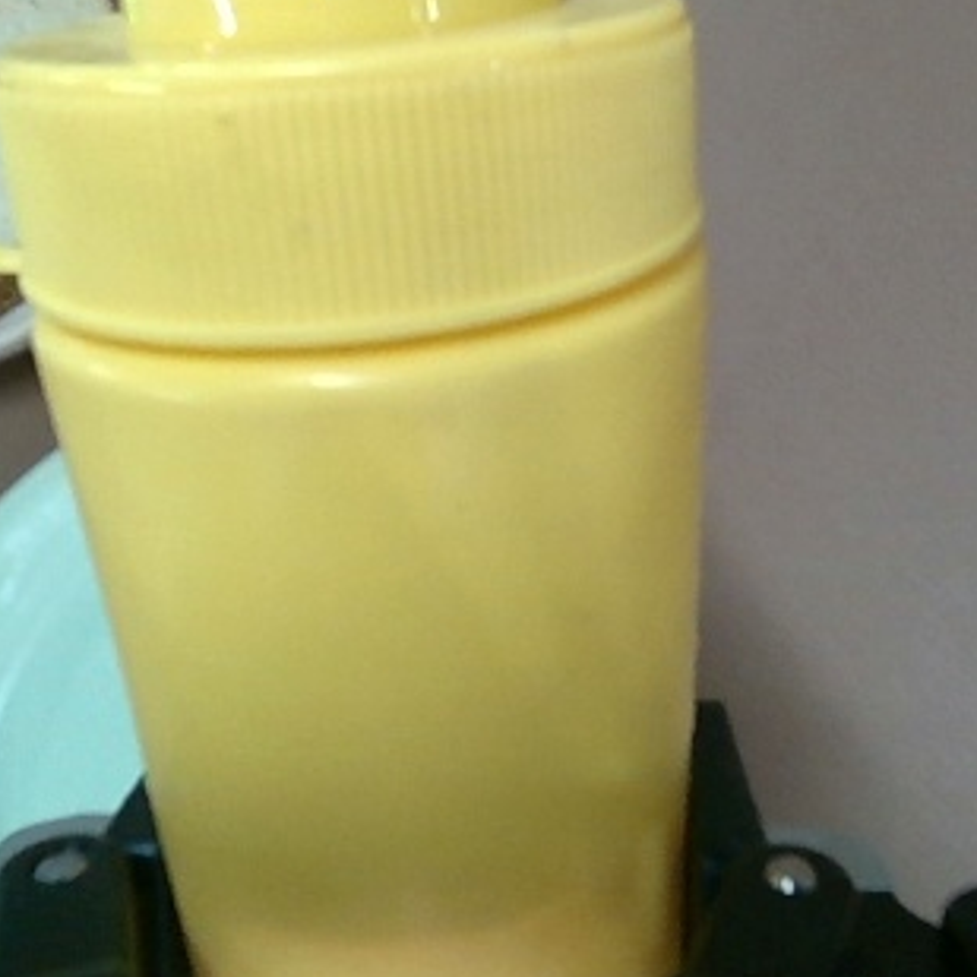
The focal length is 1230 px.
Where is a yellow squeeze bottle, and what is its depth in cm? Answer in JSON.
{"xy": [362, 216], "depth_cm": 8.2}
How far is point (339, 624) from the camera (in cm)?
9.3
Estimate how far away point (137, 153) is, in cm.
8.2
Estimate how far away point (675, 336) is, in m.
0.098
